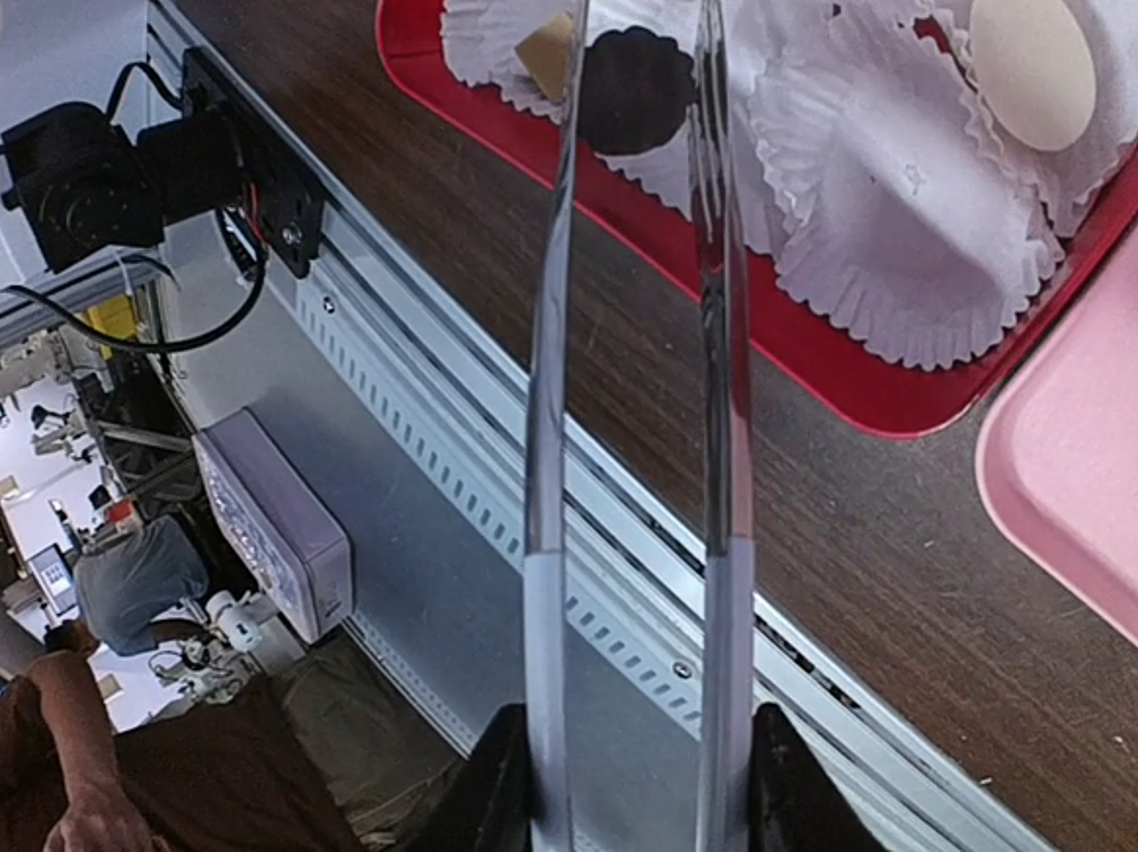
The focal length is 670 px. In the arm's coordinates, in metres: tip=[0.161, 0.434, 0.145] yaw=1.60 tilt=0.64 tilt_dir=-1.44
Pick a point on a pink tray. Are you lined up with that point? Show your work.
Pink tray: at (1115, 440)
Spot straight below the gripper: (901, 396)
Error right in the image ≈ 0.065 m
Error up in the image ≈ 0.005 m (as if seen from straight overhead; perspective puts the point's pixel below the landing spot)
Image right, in the arm's axes = (cos(yaw), sin(yaw)) = (cos(1.60), sin(1.60)) = (-0.029, 1.000)
Image up, in the arm's axes = (-sin(yaw), cos(yaw)) = (-1.000, -0.029)
Move = error right × image right + error up × image up = 0.065 × (-0.029, 1.000) + 0.005 × (-1.000, -0.029) = (-0.007, 0.065) m
New position = tip + move = (0.161, 0.434) + (-0.007, 0.065) = (0.154, 0.499) m
Distance to move = √((-0.007)² + 0.065²) = 0.065 m
Lined up (within 0.02 m)? 0.065 ≥ 0.02, so no
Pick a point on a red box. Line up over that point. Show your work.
Red box: at (880, 397)
Spot straight below the gripper: (901, 396)
Error right in the image ≈ 0.005 m (as if seen from straight overhead; perspective puts the point's pixel left of the landing spot)
Error up in the image ≈ 0.022 m
Image right, in the arm's axes = (cos(yaw), sin(yaw)) = (cos(1.60), sin(1.60)) = (-0.029, 1.000)
Image up, in the arm's axes = (-sin(yaw), cos(yaw)) = (-1.000, -0.029)
Move = error right × image right + error up × image up = 0.005 × (-0.029, 1.000) + 0.022 × (-1.000, -0.029) = (-0.022, 0.004) m
New position = tip + move = (0.161, 0.434) + (-0.022, 0.004) = (0.139, 0.438) m
Distance to move = √((-0.022)² + 0.004²) = 0.022 m
Already lined up (within 0.02 m)? 0.022 ≥ 0.02, so no
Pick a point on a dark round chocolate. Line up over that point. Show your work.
Dark round chocolate: at (636, 94)
Spot straight below the gripper: (901, 396)
Error right in the image ≈ -0.063 m
Error up in the image ≈ 0.083 m
Image right, in the arm's axes = (cos(yaw), sin(yaw)) = (cos(1.60), sin(1.60)) = (-0.029, 1.000)
Image up, in the arm's axes = (-sin(yaw), cos(yaw)) = (-1.000, -0.029)
Move = error right × image right + error up × image up = -0.063 × (-0.029, 1.000) + 0.083 × (-1.000, -0.029) = (-0.081, -0.065) m
New position = tip + move = (0.161, 0.434) + (-0.081, -0.065) = (0.080, 0.369) m
Distance to move = √((-0.081)² + (-0.065)²) = 0.104 m
Already lined up (within 0.02 m)? 0.104 ≥ 0.02, so no
